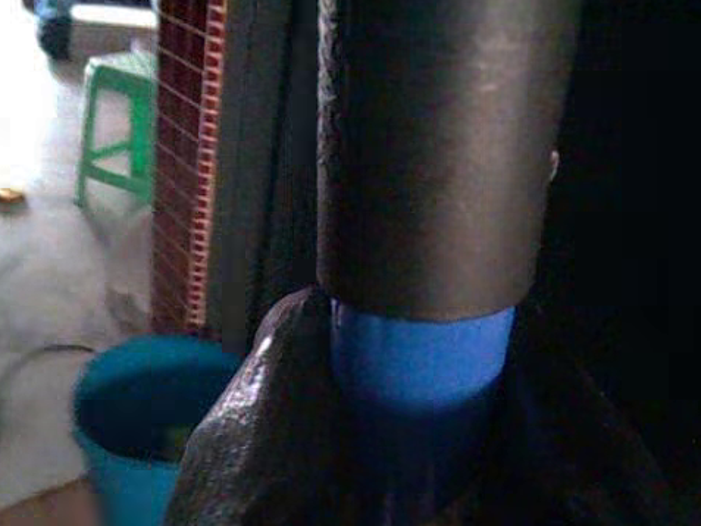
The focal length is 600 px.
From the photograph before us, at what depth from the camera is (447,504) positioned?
76 mm

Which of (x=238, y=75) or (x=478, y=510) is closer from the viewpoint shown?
(x=478, y=510)

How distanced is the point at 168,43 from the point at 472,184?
88.9cm

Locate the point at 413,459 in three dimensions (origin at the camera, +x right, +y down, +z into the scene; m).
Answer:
(0.007, 0.023, 0.071)

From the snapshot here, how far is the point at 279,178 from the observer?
89.0cm

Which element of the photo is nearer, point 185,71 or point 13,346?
point 185,71

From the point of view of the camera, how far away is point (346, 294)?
0.06 meters

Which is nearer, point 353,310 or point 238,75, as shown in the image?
point 353,310

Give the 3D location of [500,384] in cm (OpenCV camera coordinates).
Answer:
(1.8, 1.4, 7.1)

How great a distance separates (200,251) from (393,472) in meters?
0.88

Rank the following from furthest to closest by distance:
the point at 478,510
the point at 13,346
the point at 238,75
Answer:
the point at 13,346 → the point at 238,75 → the point at 478,510

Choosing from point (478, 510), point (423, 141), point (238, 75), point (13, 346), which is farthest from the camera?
point (13, 346)

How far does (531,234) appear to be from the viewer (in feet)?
0.21

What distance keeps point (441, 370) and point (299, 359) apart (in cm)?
1.6

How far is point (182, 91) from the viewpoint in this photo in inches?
33.24

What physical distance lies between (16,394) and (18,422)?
0.07 metres

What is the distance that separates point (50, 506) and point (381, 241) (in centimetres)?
102.0

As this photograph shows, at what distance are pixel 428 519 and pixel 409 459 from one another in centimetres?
1.1

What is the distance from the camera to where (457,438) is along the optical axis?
2.77 inches

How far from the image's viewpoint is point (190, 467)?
60mm

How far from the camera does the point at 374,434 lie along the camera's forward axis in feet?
0.23

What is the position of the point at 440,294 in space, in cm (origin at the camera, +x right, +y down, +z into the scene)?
(0.9, 0.3, 6.1)

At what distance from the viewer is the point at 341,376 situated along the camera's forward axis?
0.07 metres
